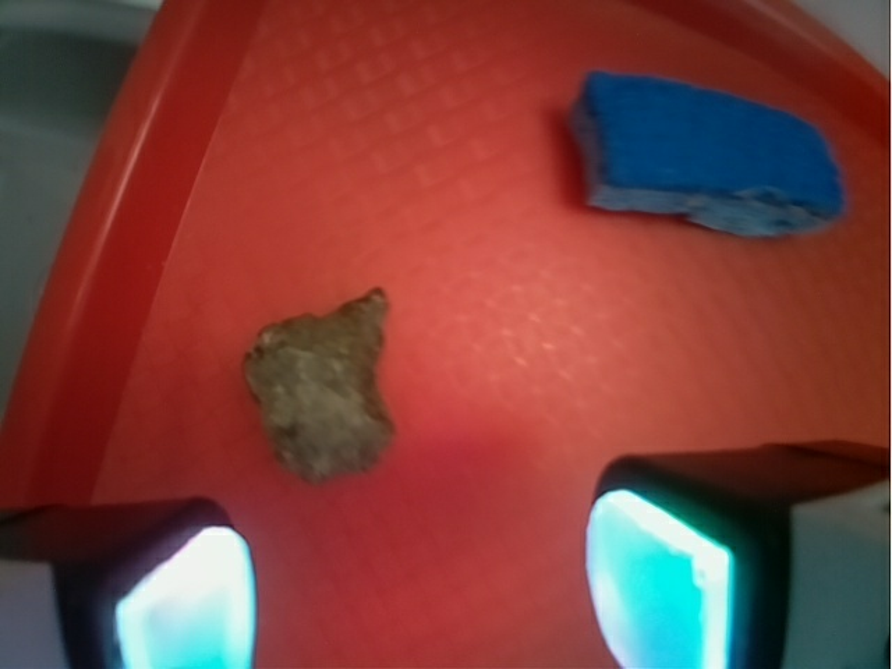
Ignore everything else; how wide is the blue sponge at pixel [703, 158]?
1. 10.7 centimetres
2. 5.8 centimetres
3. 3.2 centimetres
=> 3
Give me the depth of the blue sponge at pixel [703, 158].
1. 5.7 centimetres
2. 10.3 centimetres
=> 2
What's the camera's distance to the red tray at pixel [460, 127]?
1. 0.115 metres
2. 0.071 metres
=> 1
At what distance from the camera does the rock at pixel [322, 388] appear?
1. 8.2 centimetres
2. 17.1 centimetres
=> 1
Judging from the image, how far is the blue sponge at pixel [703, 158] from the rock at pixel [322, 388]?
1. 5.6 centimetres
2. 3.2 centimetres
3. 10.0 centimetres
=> 3
